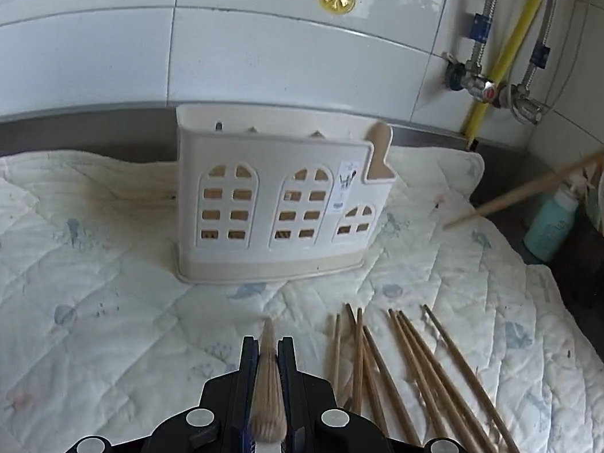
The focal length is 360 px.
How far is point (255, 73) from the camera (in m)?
0.362
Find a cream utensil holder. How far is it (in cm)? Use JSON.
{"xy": [278, 209], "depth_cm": 27.9}
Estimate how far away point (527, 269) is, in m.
0.409
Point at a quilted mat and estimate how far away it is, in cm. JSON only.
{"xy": [65, 301], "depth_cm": 26.7}
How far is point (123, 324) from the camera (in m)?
0.263
